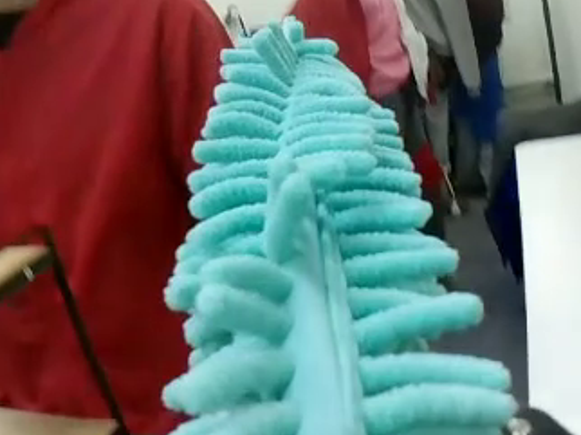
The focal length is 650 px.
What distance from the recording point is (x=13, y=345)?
0.802m

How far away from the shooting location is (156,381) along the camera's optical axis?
803mm

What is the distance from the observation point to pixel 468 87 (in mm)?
3111

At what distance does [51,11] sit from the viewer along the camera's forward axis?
2.278 ft

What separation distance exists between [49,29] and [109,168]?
180 millimetres

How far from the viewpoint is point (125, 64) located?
26.96 inches

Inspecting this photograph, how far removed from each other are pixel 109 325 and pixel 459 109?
278.7cm

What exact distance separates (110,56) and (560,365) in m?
0.643

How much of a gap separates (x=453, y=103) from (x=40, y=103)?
110.21 inches

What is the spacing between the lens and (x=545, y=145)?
1.562 metres

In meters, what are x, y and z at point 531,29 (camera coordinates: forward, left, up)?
(4.244, -1.706, 1.310)

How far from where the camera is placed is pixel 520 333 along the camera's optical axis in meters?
2.149

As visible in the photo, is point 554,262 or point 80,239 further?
point 554,262

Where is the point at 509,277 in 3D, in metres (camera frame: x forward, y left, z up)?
(2.531, -0.887, -0.249)

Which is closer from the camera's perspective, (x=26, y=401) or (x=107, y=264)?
(x=107, y=264)

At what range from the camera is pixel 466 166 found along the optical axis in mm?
3407

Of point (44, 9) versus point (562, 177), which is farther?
point (562, 177)
